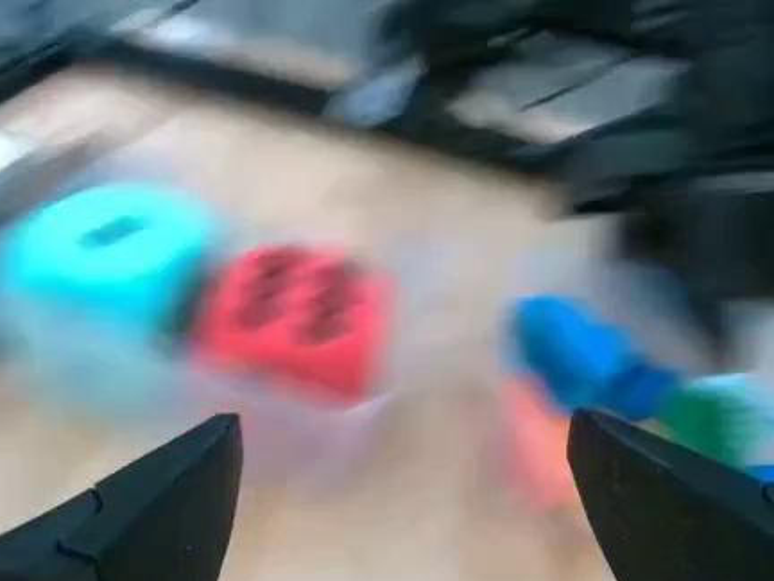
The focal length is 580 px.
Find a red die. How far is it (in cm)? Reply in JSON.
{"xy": [292, 321], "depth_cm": 25.4}
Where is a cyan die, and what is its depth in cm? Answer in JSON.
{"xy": [103, 260], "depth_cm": 25.8}
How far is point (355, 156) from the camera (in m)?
0.55
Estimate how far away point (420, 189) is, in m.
0.53
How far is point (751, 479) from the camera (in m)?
0.07
